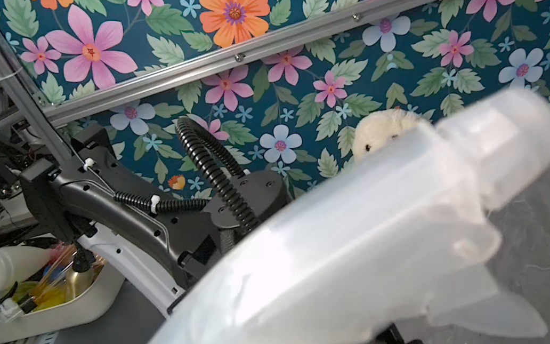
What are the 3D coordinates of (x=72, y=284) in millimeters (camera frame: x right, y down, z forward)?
(-404, 208, 748)

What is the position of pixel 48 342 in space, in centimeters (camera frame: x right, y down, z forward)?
(-47.8, 33.5, 79.6)

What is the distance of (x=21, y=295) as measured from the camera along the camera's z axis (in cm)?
79.7

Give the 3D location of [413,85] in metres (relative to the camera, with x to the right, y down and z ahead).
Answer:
(0.270, -0.158, 0.680)

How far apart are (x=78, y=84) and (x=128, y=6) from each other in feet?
0.547

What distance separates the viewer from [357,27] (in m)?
0.622

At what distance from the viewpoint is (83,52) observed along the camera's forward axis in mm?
631

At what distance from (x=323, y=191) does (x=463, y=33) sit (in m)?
0.695

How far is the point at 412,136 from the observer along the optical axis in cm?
6.6

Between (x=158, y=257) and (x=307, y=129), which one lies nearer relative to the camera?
(x=158, y=257)

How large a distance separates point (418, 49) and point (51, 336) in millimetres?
932

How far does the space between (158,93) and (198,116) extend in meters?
0.083

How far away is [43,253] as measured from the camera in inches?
35.94

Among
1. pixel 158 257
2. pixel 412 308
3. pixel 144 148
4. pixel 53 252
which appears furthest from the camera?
pixel 53 252

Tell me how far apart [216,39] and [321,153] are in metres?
0.299

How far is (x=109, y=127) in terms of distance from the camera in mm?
712

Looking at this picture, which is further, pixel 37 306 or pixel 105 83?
pixel 37 306

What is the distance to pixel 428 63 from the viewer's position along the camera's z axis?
25.92 inches

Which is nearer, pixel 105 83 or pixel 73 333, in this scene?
pixel 105 83

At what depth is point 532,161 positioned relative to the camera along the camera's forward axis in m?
0.063

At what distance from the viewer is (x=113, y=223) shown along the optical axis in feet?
1.315

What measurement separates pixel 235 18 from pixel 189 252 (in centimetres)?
39.8

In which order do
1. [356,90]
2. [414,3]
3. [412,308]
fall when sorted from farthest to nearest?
[356,90] → [414,3] → [412,308]
